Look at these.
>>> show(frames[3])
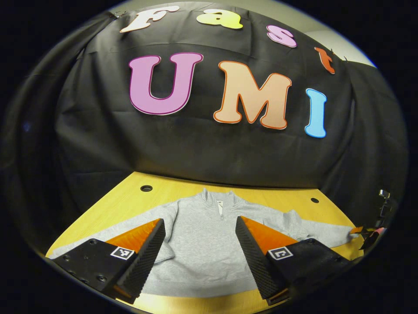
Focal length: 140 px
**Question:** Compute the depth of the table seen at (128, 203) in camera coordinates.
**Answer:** Depth: 15.8 in.

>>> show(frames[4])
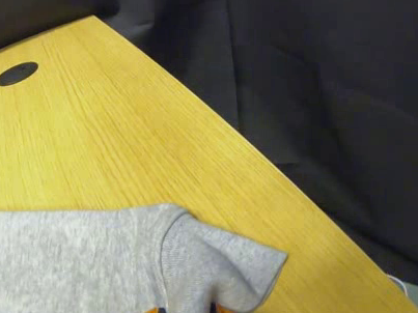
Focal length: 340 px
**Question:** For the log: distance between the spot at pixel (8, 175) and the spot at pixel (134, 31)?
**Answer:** About 17.9 in apart.

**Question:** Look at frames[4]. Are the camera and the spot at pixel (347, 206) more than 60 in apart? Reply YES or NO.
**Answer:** NO

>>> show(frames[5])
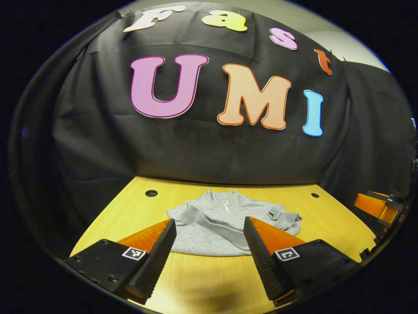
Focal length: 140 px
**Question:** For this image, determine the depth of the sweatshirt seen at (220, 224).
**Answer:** 13.6 in or so.

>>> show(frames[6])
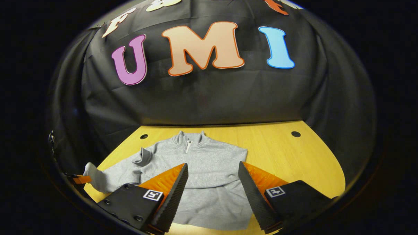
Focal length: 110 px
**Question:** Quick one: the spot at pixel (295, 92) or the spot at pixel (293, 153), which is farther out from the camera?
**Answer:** The spot at pixel (295, 92) is deeper.

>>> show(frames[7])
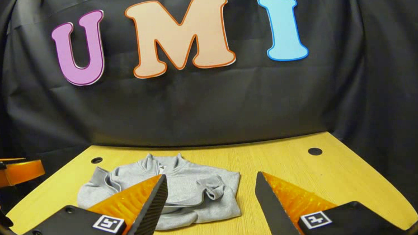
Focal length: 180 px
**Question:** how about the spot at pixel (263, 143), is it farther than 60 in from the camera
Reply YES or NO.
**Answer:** NO

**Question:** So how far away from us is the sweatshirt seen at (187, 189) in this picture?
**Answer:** I'd estimate 17.3 in.

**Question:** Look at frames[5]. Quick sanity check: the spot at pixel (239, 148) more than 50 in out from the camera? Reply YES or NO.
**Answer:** NO

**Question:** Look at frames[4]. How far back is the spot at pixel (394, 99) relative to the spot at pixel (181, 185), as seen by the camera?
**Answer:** Approximately 10.8 in.

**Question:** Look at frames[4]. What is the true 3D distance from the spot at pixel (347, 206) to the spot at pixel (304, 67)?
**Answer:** About 14.6 in.

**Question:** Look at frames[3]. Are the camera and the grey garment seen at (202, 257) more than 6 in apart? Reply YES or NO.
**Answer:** YES

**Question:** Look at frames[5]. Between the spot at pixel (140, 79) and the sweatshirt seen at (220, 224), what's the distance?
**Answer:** I'd say 25.5 in.

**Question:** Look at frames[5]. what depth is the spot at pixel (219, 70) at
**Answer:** It's 17.2 in away.

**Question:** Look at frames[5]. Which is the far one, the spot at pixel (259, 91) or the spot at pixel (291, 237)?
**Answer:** The spot at pixel (259, 91), by depth.

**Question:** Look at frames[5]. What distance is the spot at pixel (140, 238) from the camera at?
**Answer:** About 3.5 in.

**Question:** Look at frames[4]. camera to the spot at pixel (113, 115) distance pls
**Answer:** 10.9 in.

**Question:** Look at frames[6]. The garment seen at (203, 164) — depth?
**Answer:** Close to 13.8 in.

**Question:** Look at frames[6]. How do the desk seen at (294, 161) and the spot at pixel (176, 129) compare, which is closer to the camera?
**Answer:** Looks like the desk seen at (294, 161).

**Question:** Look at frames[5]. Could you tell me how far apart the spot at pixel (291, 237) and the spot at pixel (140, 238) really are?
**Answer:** approx 5.1 in

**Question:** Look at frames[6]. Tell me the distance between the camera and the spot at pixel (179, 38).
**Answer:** Roughly 15.4 in from the viewpoint.

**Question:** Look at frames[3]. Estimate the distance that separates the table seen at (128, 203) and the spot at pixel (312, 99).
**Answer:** Roughly 35.6 in.

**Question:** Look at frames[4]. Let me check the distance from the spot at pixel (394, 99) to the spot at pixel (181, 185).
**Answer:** Just about 17.5 in.

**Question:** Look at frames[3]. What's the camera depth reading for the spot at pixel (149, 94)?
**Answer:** 18.3 in.

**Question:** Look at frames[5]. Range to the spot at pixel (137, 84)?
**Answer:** Approximately 17.0 in.

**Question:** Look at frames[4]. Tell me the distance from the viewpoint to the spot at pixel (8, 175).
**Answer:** Maybe 8.9 in.

